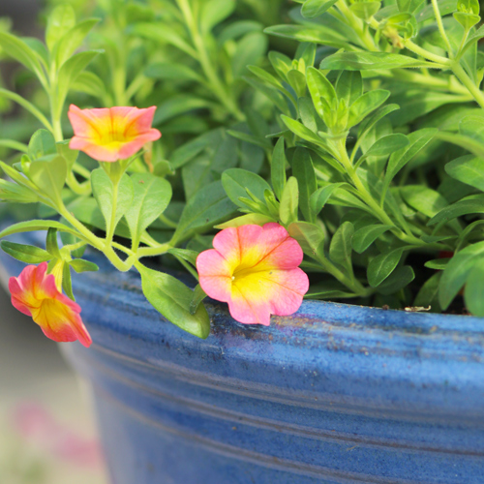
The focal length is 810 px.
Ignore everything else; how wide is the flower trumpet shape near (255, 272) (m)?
It's about 0.027 meters across.
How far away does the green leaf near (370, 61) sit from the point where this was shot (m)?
The green leaf near (370, 61) sits about 0.200 meters away.
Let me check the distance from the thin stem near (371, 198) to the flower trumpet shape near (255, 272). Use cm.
That's roughly 3.5 centimeters.
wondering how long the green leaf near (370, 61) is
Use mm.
It measures roughly 28 millimeters.
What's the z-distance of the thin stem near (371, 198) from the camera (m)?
0.207 meters.
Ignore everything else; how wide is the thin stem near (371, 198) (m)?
Something like 0.002 meters.
